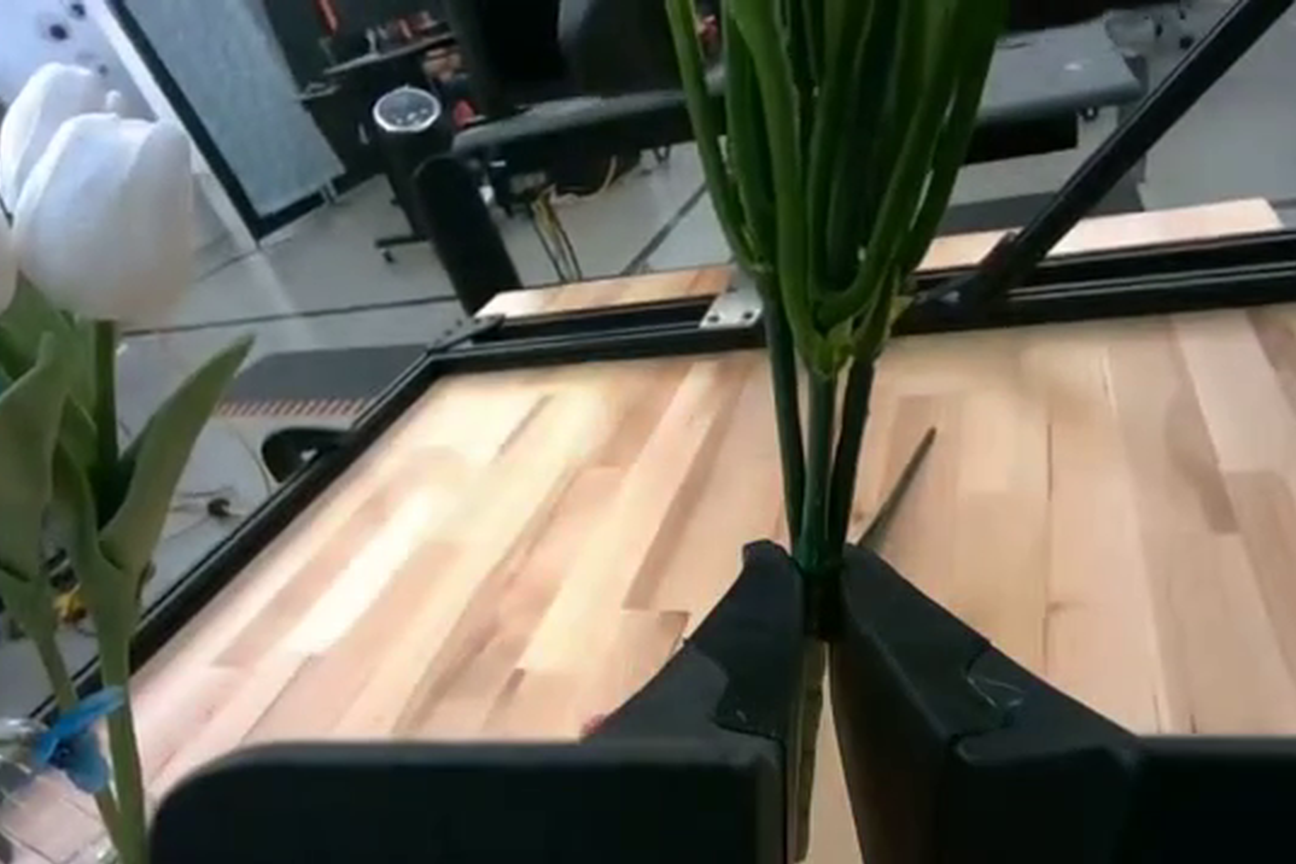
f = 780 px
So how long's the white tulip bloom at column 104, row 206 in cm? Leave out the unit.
4.5

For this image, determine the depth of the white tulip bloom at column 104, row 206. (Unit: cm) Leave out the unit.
16.6

